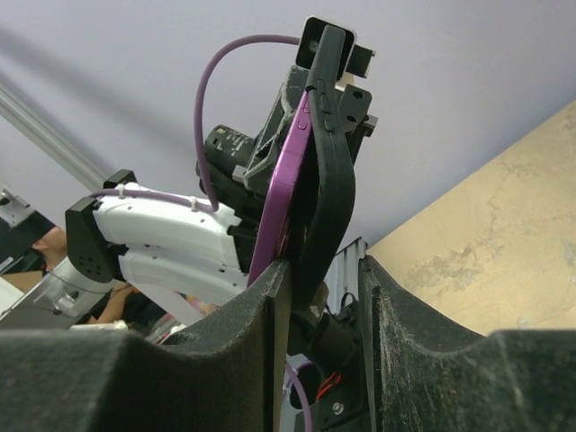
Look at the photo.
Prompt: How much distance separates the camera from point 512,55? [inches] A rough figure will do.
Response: 23 in.

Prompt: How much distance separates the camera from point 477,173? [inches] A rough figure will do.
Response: 25 in.

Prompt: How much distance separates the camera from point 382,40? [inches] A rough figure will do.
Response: 24 in.

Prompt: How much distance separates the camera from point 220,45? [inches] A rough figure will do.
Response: 26 in.

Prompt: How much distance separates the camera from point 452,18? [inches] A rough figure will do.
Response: 23 in.

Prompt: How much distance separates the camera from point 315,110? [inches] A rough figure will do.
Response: 6 in.

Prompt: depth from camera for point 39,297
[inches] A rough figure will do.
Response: 47 in.

